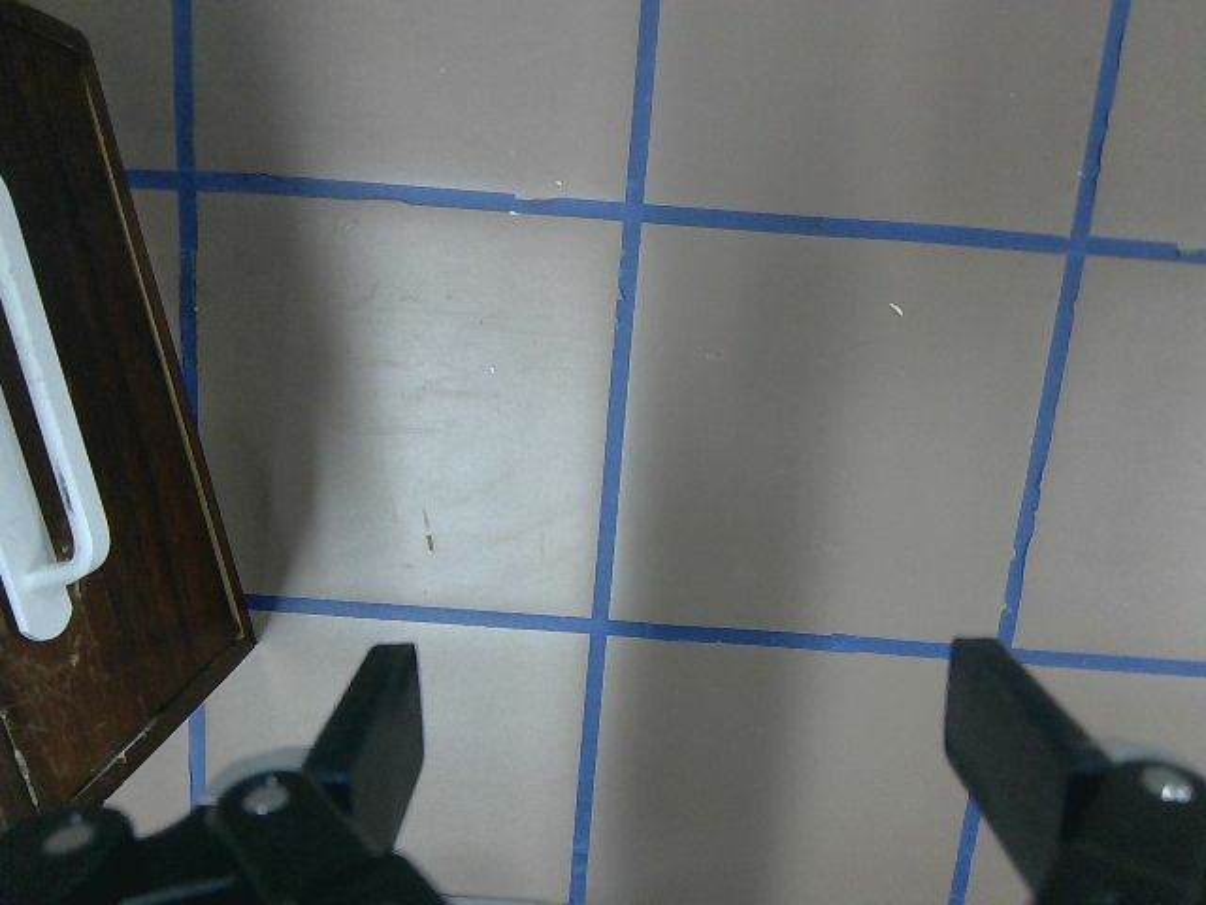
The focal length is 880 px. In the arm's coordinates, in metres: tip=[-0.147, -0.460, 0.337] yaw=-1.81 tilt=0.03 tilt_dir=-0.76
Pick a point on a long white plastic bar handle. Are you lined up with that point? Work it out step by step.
Long white plastic bar handle: at (34, 575)
Where the gripper would land: (645, 408)
Offset right in the image ≈ -0.233 m
Offset up in the image ≈ -0.035 m
Image right, in the arm's axes = (cos(yaw), sin(yaw)) = (cos(-1.81), sin(-1.81)) = (-0.237, -0.972)
Image up, in the arm's axes = (-sin(yaw), cos(yaw)) = (0.972, -0.237)
Move = offset right · image right + offset up · image up = -0.233 · (-0.237, -0.972) + (-0.035) · (0.972, -0.237) = (0.021, 0.235) m
Goal = tip + move = (-0.147, -0.460) + (0.021, 0.235) = (-0.126, -0.225) m
Distance to move = √(0.021² + 0.235²) = 0.236 m
Lined up (within 0.02 m)? 0.236 ≥ 0.02, so no
